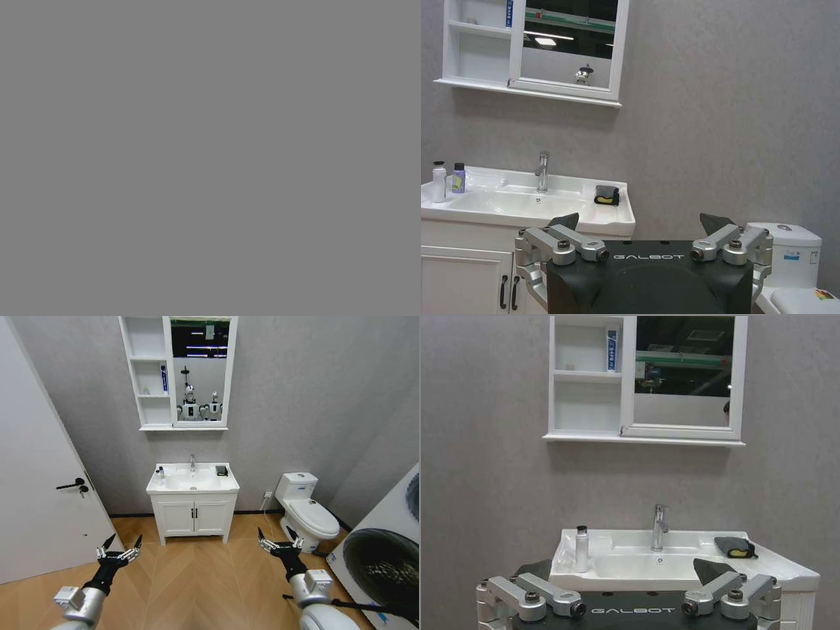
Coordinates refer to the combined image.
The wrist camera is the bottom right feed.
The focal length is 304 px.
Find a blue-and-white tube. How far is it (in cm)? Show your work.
Position in the image: (611, 349)
Endpoints: (613, 324), (613, 372)
Apparent size = 372 − 324 = 48 px
Actual size ≈ 17.5 cm
Depth = focal length × actual size / apparent size = 304 × 17.5 / 48 = 110.8 cm
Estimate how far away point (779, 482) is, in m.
1.332
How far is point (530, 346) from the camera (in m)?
1.209
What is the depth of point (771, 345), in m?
1.264
